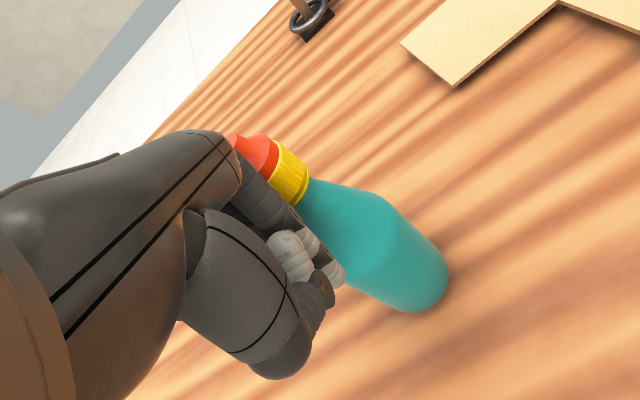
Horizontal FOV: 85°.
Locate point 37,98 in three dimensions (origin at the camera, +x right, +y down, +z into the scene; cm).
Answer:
(-541.9, -194.7, 674.5)

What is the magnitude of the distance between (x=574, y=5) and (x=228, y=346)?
1.122ft

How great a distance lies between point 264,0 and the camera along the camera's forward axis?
282.1cm

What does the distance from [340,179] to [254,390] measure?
8.30 inches

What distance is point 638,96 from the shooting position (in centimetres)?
23.0

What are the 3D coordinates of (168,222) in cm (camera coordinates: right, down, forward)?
(-2.9, 0.4, 6.8)

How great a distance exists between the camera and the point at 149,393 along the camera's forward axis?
1.294 ft

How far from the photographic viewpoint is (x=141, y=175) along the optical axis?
0.07m

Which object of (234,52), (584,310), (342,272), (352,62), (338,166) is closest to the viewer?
(342,272)

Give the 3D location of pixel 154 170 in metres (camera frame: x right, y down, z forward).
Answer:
(-0.036, -0.006, 0.076)

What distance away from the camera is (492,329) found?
223mm

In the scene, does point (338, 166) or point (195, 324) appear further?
point (338, 166)

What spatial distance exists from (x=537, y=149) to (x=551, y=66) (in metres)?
0.07

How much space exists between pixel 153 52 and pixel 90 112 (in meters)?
1.48

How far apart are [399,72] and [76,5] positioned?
7696 mm

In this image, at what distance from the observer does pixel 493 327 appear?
22.3 cm

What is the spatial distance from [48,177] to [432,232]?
253 mm

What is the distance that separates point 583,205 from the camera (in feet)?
0.73

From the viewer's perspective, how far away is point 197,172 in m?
0.09

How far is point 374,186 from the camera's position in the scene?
1.079 feet

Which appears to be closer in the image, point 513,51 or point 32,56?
point 513,51

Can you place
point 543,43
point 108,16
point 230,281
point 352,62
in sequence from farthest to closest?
point 108,16 → point 352,62 → point 543,43 → point 230,281

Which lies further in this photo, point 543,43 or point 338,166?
point 338,166
